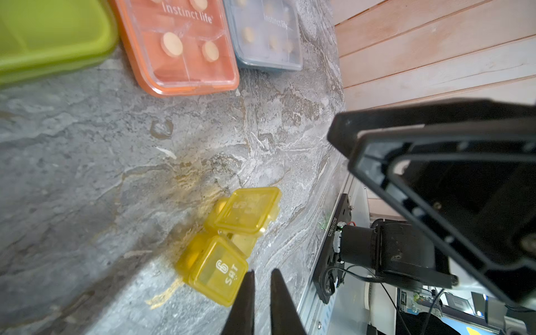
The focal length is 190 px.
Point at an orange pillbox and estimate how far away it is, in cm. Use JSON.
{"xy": [176, 37], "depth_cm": 10.1}
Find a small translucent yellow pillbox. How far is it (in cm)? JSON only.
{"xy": [211, 264], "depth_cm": 11.3}
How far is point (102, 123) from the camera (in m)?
0.090
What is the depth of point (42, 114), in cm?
7.5
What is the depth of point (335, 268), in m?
0.311
